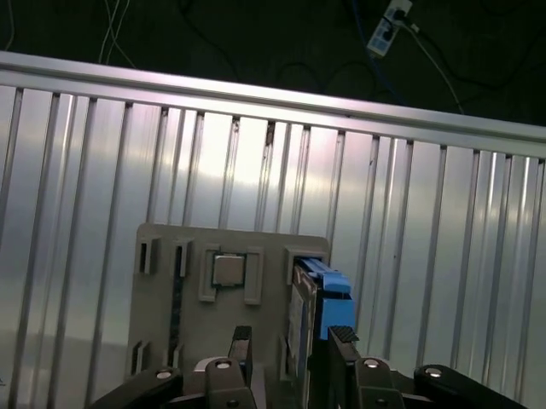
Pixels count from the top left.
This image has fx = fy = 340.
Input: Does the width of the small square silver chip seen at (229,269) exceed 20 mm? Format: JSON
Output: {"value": true}
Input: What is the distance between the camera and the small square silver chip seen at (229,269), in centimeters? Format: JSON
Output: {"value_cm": 35.5}
